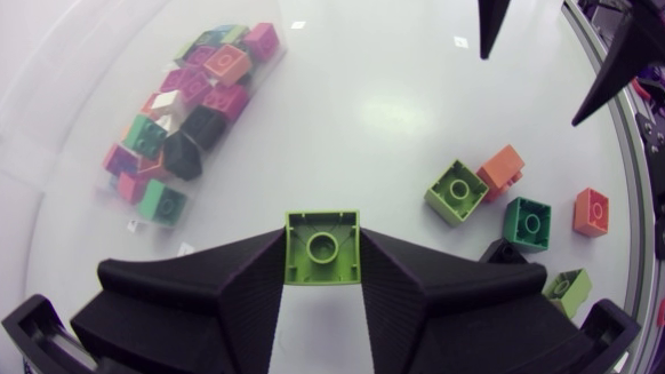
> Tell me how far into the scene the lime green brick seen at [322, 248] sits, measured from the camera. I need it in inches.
4.3
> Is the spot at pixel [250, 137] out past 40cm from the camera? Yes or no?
No.
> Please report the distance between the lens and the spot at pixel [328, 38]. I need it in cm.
25.3
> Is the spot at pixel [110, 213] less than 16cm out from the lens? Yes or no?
No.
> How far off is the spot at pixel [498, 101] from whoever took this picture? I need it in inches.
7.6
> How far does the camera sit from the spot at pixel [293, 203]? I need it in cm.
19.0
